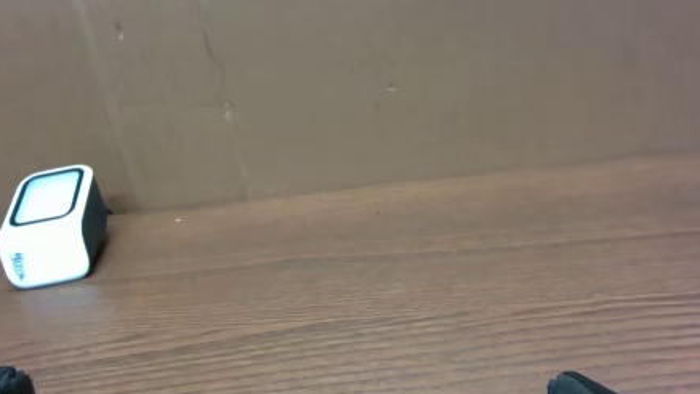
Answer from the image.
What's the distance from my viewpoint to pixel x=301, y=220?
approx. 57.8 cm
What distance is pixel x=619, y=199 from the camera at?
approx. 52.9 cm
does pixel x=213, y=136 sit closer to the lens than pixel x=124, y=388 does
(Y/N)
N
